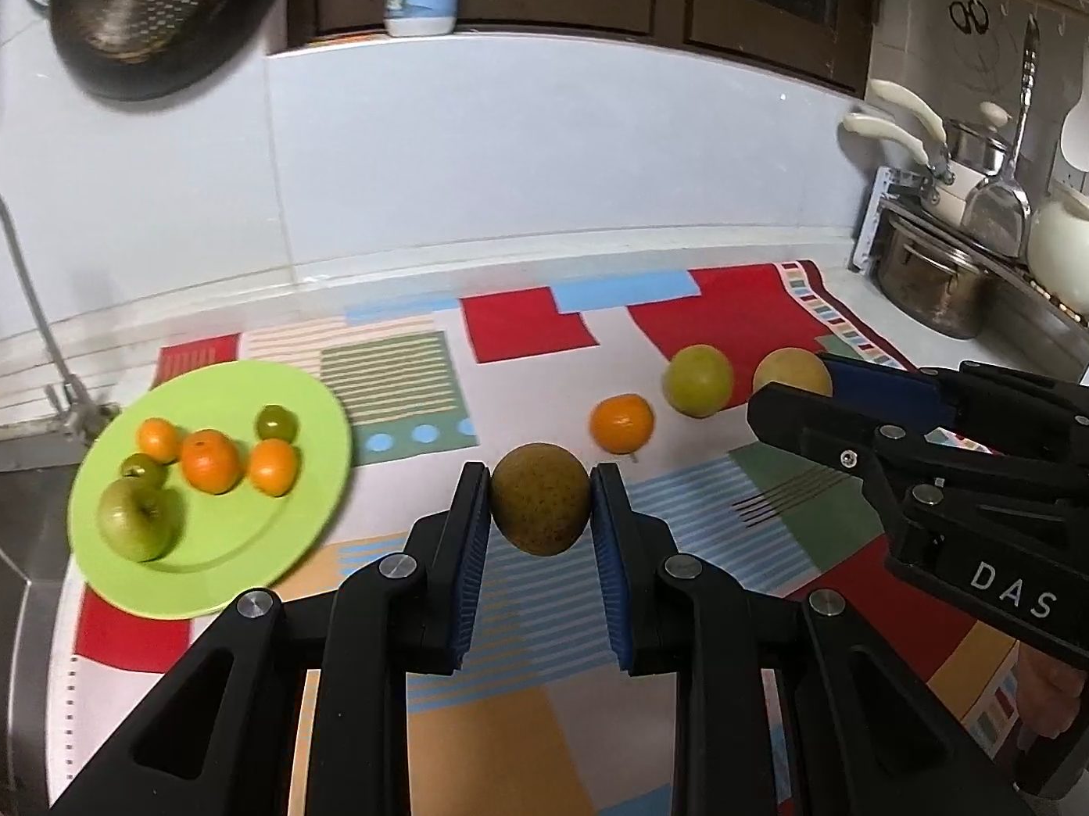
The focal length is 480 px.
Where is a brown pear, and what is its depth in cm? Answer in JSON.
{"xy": [539, 502], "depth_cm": 10.7}
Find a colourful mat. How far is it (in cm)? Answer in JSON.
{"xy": [514, 746], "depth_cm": 15.4}
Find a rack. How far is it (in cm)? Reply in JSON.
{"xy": [873, 220], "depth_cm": 53.3}
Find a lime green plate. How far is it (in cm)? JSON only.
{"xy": [310, 449], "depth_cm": 27.3}
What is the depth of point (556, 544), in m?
0.11
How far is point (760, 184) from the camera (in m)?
0.49
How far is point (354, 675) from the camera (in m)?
0.05
